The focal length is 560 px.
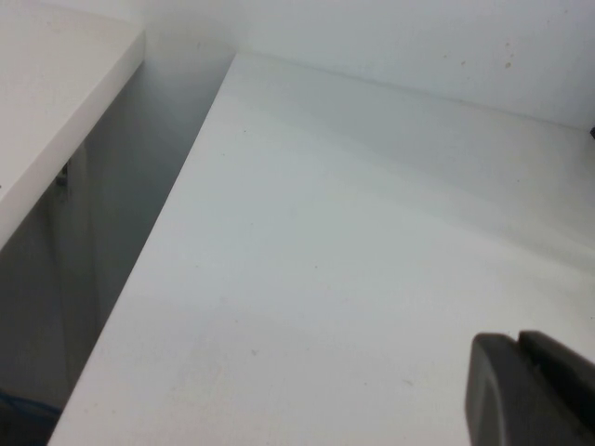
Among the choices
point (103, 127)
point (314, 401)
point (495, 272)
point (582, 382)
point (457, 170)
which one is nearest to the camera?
point (582, 382)

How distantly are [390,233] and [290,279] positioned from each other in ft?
0.31

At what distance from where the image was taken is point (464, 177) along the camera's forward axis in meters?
0.48

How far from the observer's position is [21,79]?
1.547 ft

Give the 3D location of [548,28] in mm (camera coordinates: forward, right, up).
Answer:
(540, 243, 193)

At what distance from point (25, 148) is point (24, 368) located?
67.5cm

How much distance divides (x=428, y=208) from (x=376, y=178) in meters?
0.05

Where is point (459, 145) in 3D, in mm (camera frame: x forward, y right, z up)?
(527, 155, 80)

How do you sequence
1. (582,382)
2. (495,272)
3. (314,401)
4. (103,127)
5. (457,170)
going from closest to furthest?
(582,382) → (314,401) → (495,272) → (457,170) → (103,127)

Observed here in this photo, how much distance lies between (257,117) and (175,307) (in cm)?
23.5

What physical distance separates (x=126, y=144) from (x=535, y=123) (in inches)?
18.54

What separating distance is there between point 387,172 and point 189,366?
0.25 metres

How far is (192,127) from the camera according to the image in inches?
26.26

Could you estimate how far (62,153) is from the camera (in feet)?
1.45

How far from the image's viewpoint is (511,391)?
8.7cm

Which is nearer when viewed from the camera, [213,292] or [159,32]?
[213,292]

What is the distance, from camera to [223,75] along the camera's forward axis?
61.8 centimetres

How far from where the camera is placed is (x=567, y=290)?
1.286ft

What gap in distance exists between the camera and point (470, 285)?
376 mm

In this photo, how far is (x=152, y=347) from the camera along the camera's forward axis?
28.8 cm

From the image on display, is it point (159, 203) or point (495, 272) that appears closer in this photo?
point (495, 272)

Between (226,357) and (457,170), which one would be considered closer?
(226,357)

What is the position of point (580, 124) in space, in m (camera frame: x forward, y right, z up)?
(0.599, 0.303, 0.113)
